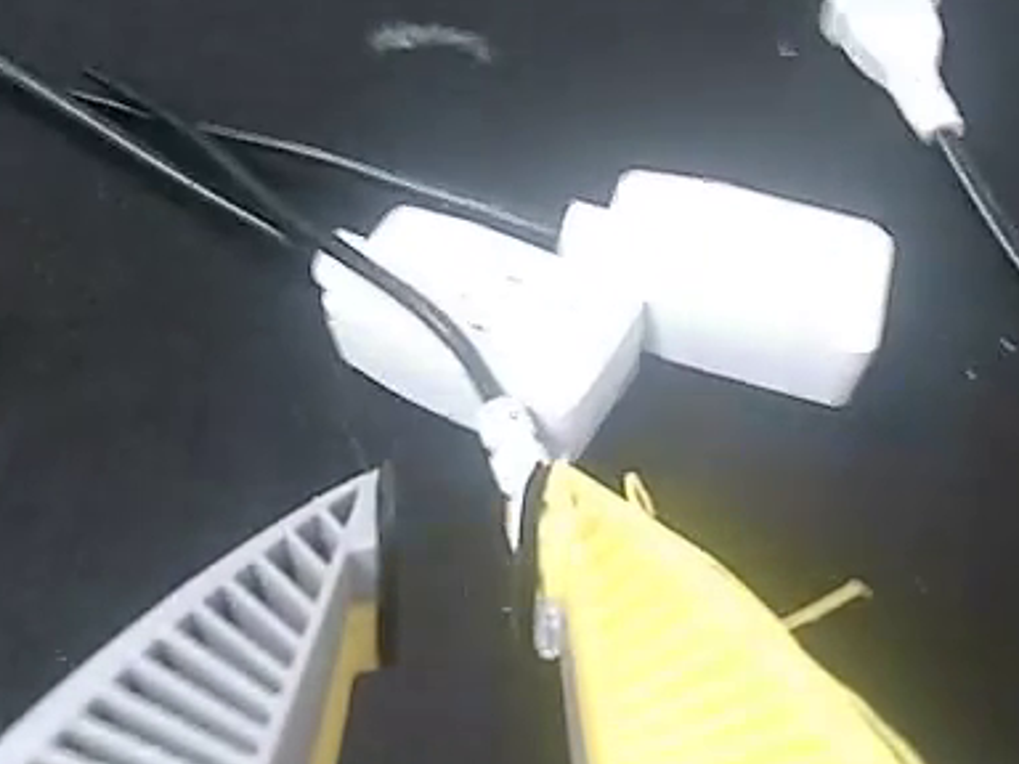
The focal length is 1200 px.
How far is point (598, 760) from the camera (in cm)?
9.2
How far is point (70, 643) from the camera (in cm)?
18.3
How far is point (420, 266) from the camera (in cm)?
20.4
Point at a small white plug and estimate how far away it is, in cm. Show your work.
Pixel: (879, 19)
Edge pixels: (844, 52), (943, 34)
Apparent size = sqrt((943 - 844)^2 + (52 - 34)^2) = 101 px
Real size: about 2.0 cm
Distance = focal length * real size / apparent size = 1200 * 2.0 / 101 = 23.8 cm
